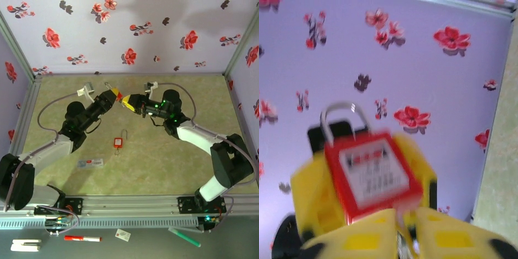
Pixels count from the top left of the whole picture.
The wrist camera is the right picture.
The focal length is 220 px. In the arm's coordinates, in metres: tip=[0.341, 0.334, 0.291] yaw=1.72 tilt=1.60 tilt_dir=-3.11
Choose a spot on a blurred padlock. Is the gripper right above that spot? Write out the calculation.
Blurred padlock: at (371, 177)
Where the gripper would land: (407, 217)
Gap right in the image ~ 0.006 m, ignoring height (the point only appears left of the landing spot because of the viewpoint)
Gap up in the image ~ 0.016 m
Image right, in the arm's axes = (cos(yaw), sin(yaw)) = (cos(1.72), sin(1.72)) = (-0.149, 0.989)
Image up, in the arm's axes = (-sin(yaw), cos(yaw)) = (-0.989, -0.149)
Move = gap right * image right + gap up * image up = 0.006 * (-0.149, 0.989) + 0.016 * (-0.989, -0.149) = (-0.017, 0.004) m
New position = tip + move = (0.341, 0.334) + (-0.017, 0.004) = (0.324, 0.338) m
Distance to move = sqrt((-0.017)**2 + 0.004**2) = 0.017 m
Lined up (within 0.02 m)? 0.017 < 0.02, so yes
